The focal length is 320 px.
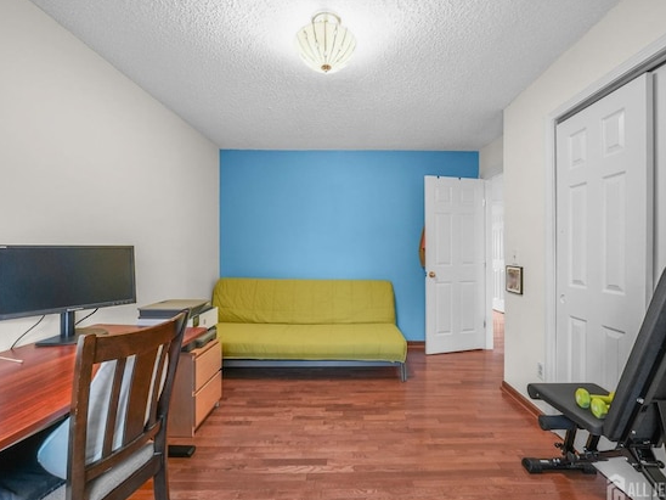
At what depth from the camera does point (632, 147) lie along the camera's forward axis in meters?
1.50

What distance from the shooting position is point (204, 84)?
96.0 inches

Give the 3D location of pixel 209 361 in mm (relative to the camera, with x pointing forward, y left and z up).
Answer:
(2319, 877, -803)

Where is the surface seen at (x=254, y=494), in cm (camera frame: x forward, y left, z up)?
(160, 39, -122)

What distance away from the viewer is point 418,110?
9.16 feet

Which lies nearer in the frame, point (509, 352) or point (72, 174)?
point (72, 174)

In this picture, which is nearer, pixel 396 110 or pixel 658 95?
pixel 658 95

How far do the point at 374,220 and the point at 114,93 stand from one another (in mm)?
2710

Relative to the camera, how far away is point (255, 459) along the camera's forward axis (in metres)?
1.86

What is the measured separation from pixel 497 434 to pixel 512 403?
0.53 metres

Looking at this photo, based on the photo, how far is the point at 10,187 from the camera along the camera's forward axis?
1.62 metres

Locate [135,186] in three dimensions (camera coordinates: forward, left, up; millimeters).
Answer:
(2482, 1485, 477)

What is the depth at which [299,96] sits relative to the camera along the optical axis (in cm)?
259

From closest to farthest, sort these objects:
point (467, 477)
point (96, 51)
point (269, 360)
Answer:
point (467, 477) < point (96, 51) < point (269, 360)

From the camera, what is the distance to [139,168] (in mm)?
2522

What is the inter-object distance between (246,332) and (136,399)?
2.15 m

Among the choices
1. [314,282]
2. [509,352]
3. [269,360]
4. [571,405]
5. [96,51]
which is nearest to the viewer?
[571,405]

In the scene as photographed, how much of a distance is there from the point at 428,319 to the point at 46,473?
127 inches

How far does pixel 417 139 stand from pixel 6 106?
10.5 feet

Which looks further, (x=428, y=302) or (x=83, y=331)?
(x=428, y=302)

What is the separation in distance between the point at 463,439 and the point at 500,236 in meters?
4.91

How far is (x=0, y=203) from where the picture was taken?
1574mm

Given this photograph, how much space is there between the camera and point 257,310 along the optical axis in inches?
145
